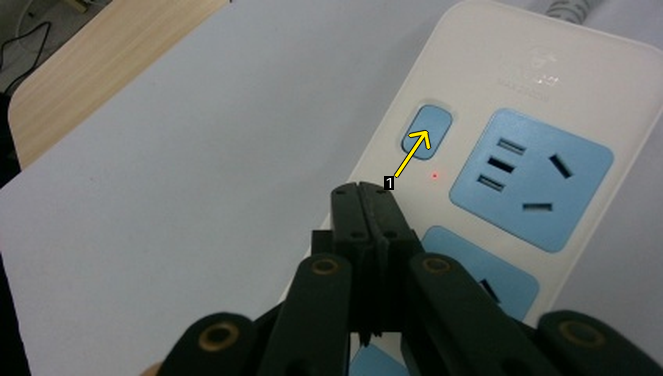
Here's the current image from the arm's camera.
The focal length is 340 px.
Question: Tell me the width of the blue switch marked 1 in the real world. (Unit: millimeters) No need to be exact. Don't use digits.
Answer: eleven millimetres

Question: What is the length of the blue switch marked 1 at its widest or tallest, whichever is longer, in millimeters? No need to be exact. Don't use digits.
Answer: nineteen millimetres

